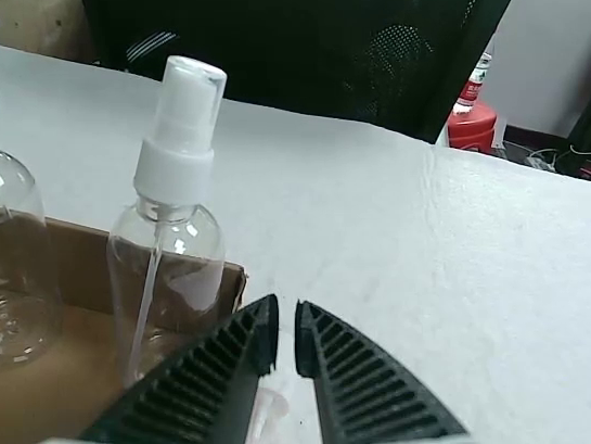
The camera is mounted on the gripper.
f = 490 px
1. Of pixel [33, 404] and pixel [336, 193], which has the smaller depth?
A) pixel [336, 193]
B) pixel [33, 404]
B)
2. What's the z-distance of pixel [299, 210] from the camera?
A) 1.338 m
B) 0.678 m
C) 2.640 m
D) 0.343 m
D)
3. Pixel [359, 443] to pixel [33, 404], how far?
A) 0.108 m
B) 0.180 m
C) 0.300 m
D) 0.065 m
B)
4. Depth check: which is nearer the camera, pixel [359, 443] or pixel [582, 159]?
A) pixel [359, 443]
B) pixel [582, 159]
A)
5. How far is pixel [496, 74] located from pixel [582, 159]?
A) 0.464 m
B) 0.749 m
A)
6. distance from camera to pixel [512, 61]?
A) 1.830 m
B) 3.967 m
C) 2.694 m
A)
